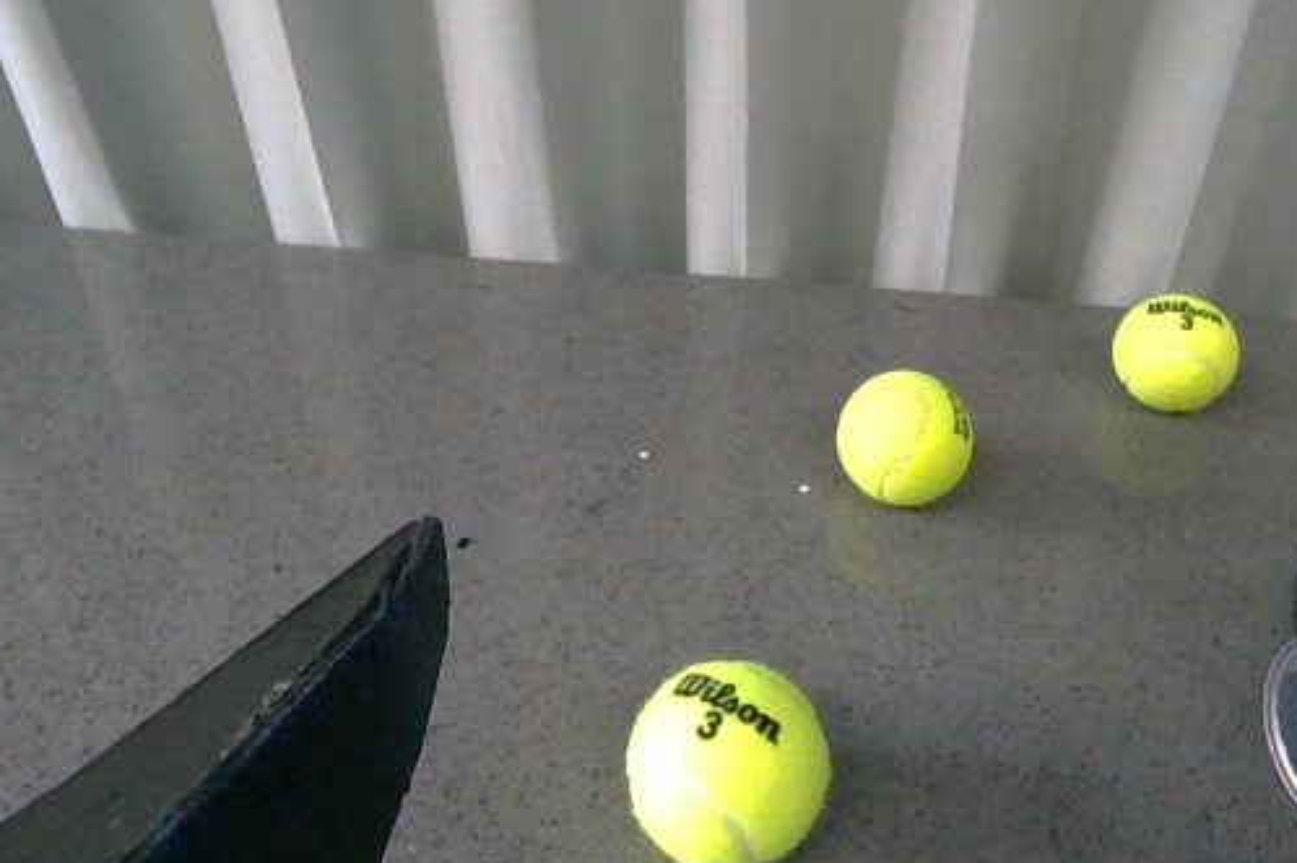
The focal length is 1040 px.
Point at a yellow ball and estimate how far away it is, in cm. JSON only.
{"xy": [726, 757], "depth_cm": 32.1}
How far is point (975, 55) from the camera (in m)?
0.624
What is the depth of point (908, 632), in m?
0.449
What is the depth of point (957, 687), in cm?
42.4
